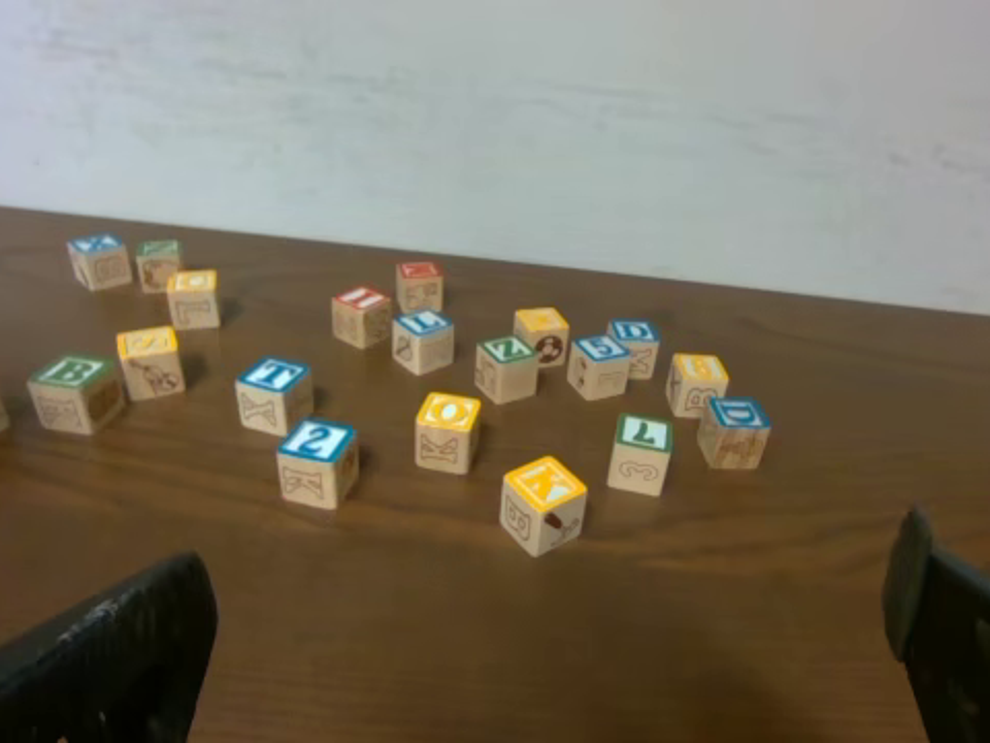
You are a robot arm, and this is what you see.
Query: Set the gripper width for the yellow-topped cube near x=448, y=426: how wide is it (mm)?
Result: Around 34 millimetres across.
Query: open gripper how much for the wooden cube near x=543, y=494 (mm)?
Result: That'd be about 46 millimetres.
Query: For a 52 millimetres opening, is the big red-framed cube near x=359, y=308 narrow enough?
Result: Yes
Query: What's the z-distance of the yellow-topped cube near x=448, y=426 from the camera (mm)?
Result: 349 millimetres from the camera.
